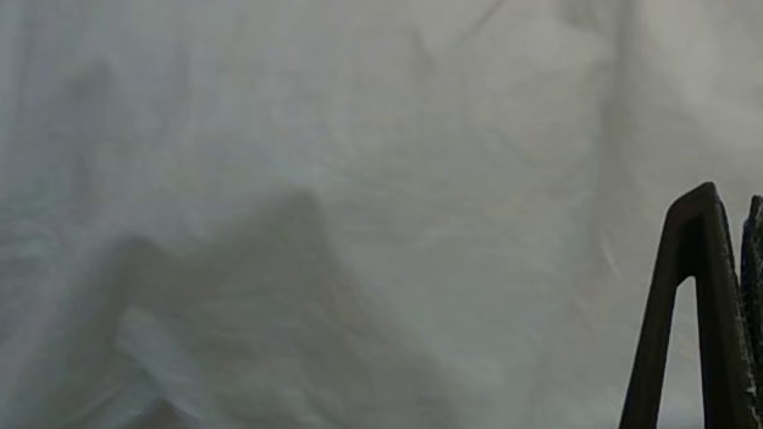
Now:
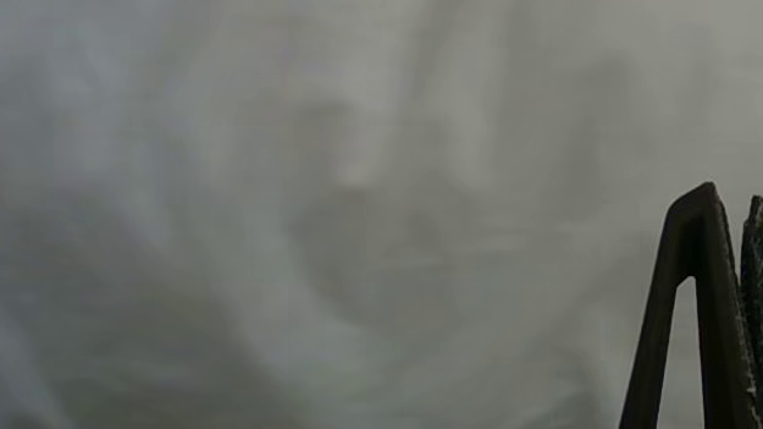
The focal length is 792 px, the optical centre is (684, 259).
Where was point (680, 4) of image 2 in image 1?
[169, 11]
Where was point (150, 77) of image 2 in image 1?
out of view
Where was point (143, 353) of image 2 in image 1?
out of view
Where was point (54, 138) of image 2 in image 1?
out of view
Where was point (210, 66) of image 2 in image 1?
out of view
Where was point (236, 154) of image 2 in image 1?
out of view
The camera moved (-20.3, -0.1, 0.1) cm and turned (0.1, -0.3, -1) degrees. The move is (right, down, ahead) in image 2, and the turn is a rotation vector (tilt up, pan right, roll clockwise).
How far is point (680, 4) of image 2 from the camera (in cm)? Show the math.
Match in image 1: (169, 11)
Lens distortion: too large to triangulate
Depth by eye ~ 31.5 cm
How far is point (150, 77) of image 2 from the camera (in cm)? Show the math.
Match in image 1: out of view, so can't triangulate
Depth by eye ~ 34.1 cm
